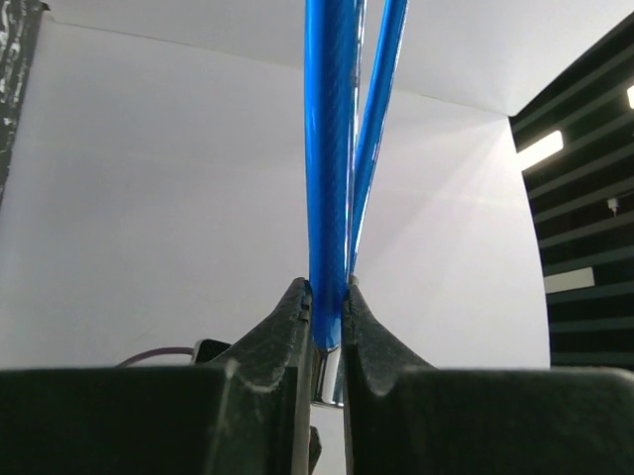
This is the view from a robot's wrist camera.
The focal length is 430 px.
Tell me how far it is between pixel (112, 24) and pixel (578, 113). Answer in inches. Return JSON.

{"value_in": 85.8}

Give the depth of pixel (578, 113) relative to the camera. Answer in inches. Return JSON.

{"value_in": 83.4}

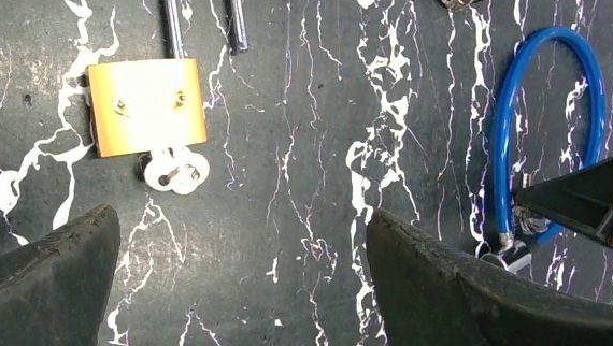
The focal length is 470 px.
Tell me how far it is between pixel (543, 124) and pixel (504, 135). Answer in inches. Return JSON.

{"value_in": 3.3}

Give the depth of pixel (129, 312) relative to the camera. Answer in inches. Return JSON.

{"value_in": 9.5}

